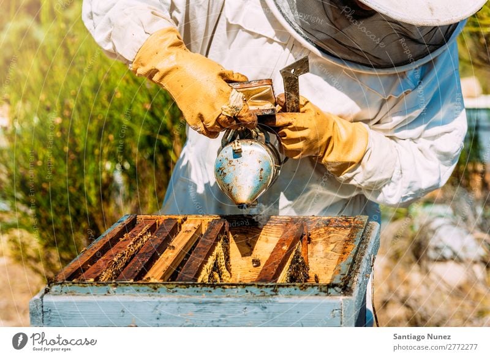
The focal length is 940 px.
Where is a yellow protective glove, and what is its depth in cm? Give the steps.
Pixel: (194, 83)
Endpoints: (145, 41), (253, 127)
Span in pixels = sqrt((253 - 145)^2 + (127 - 41)^2) = 138 px
Actual span ≈ 22.3 cm
Depth = focal length * actual span / span in pixels = 940 * 22.3 / 138 = 151.9 cm
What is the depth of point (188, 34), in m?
1.730
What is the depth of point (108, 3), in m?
1.628
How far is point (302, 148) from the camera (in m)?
1.612
